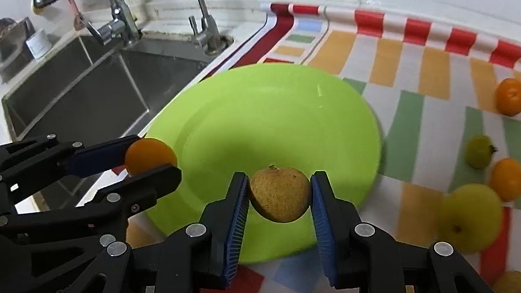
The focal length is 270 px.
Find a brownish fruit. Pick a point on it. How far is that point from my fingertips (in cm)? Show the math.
Where the fingertips would meet: pixel (281, 181), depth ≈ 12.9 cm
Brownish fruit: pixel (280, 194), depth ≈ 10.6 cm
Ahead = object depth − fingertip depth = 10.6 − 12.9 = -2.3 cm
Right of the fingertips ≈ -0.1 cm
Down from the fingertips ≈ -0.1 cm
Total distance = √(ahead² + right² + down²) = √((-2.3)² + (-0.1)² + (-0.1)²) = 2.3 cm
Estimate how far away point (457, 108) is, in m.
0.24
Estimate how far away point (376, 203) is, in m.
0.19
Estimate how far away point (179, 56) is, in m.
0.45
